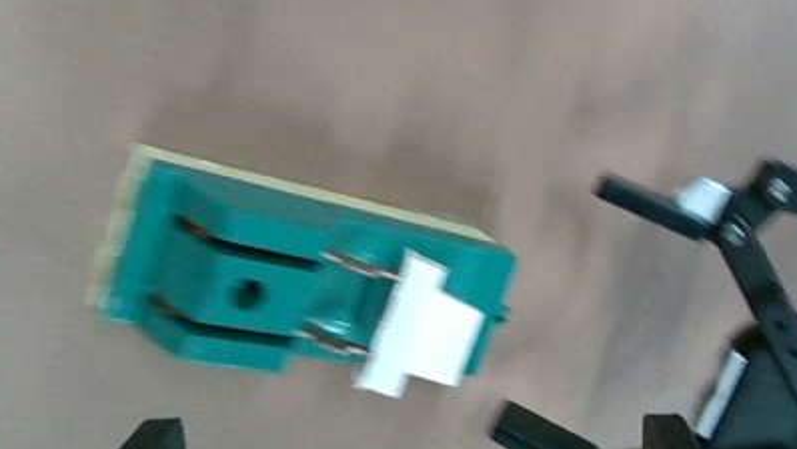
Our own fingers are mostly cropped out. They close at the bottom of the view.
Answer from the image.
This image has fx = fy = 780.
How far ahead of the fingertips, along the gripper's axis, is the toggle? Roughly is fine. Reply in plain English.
The toggle is 8 cm ahead.
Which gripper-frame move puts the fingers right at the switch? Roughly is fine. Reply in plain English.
4 cm left, 2 cm up and 4 cm forward to reach the switch.
